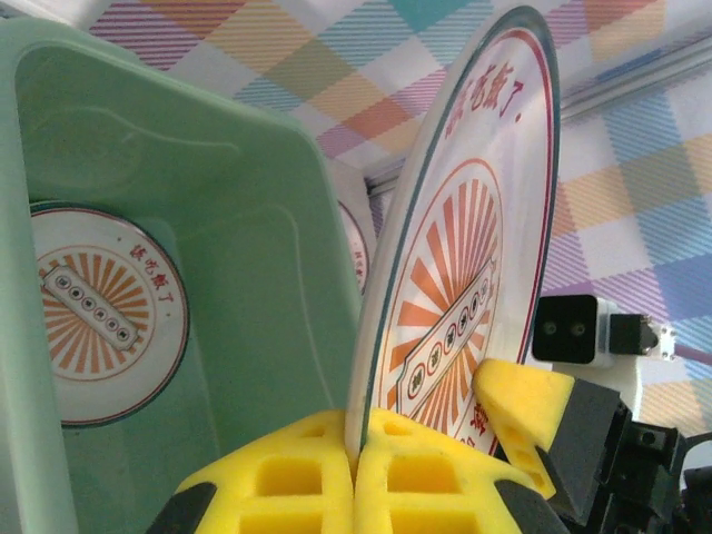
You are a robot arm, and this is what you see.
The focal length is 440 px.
front-most of the spot at (130, 330), the spot at (617, 504) ... spot at (617, 504)
real distance the spot at (286, 355) to the spot at (169, 27) (centimetres) ... 35.2
lens-to-spot at (298, 442) distance (centimetres) ... 7.4
the spot at (130, 330)–the spot at (617, 504) distance (centimetres) ... 36.8
the spot at (690, 161) vs the spot at (286, 355) closest ... spot at (286, 355)
sensor-to-spot at (169, 27) distance (centimetres) ... 44.1
